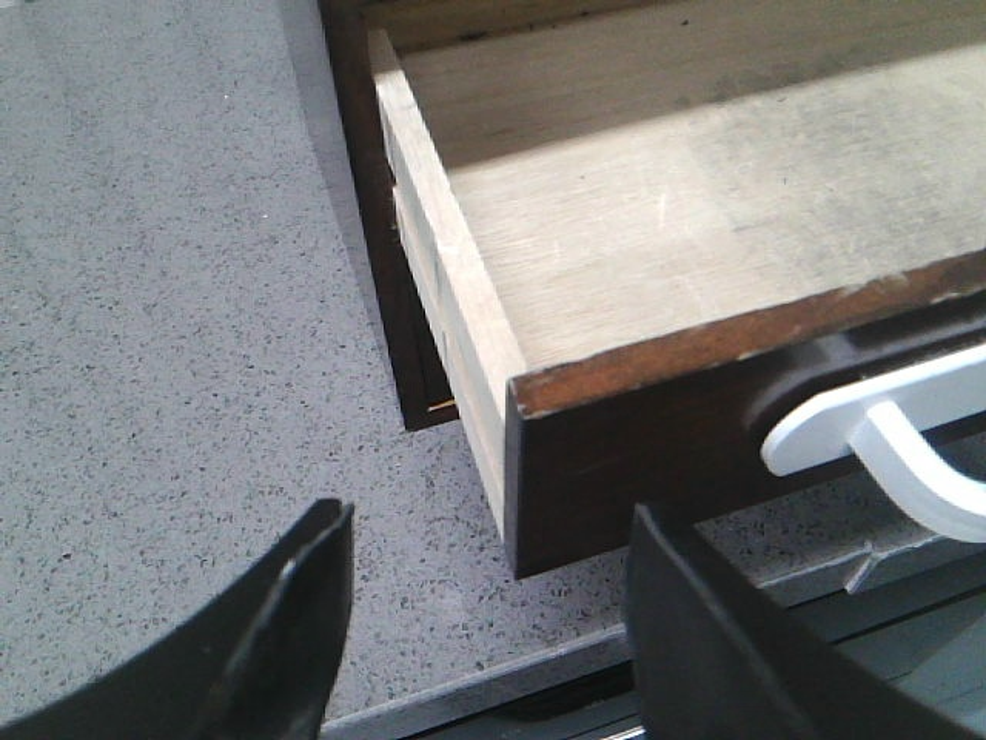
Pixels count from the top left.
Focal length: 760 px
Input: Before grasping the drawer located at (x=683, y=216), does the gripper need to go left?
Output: nope
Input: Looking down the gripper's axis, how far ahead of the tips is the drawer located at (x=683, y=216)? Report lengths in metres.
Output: 0.174
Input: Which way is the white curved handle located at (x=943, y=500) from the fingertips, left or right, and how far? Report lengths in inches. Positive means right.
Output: 3.5
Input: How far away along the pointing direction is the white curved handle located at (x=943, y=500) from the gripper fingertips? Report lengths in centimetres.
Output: 3.3
